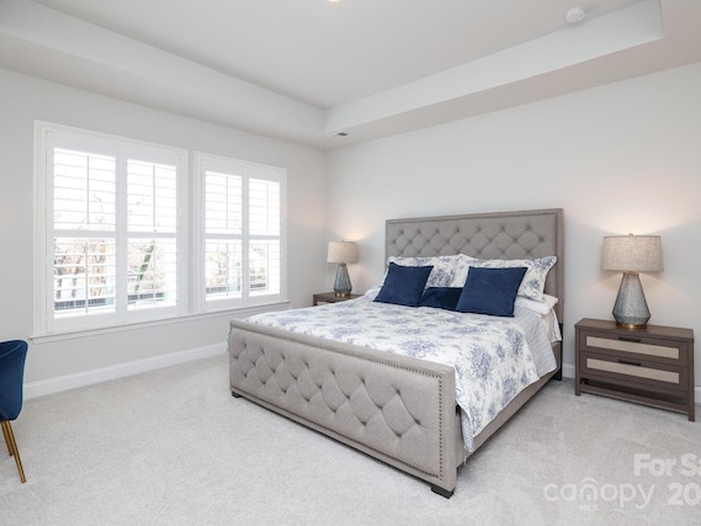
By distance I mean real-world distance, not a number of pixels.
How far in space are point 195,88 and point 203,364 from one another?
2.70m

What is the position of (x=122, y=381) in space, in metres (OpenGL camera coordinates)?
(-2.08, -1.08, -3.70)

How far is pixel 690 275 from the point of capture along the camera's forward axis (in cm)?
299

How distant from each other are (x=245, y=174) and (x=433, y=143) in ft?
7.30

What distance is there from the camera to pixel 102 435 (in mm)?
2649

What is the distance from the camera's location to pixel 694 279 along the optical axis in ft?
9.76

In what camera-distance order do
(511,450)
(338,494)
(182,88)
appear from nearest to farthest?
(338,494) < (511,450) < (182,88)

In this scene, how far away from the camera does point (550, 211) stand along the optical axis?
358 centimetres

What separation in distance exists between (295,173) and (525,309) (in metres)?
3.40

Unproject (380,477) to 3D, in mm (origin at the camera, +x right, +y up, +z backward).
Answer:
(162, -1151, -2112)

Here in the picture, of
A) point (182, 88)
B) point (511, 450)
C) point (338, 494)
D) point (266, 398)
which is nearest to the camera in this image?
point (338, 494)

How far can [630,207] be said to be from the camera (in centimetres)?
326

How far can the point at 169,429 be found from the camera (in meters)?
2.71

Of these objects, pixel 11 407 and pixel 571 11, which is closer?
pixel 11 407

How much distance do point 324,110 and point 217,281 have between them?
2395mm

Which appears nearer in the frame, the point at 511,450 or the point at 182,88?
the point at 511,450

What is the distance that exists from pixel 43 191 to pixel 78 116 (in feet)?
2.38

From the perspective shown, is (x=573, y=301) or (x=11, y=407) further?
(x=573, y=301)

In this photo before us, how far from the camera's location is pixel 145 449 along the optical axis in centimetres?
246

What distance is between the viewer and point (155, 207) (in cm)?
401

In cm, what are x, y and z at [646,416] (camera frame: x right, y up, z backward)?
(211, -110, -272)

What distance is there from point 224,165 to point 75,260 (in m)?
1.77

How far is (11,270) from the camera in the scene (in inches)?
128
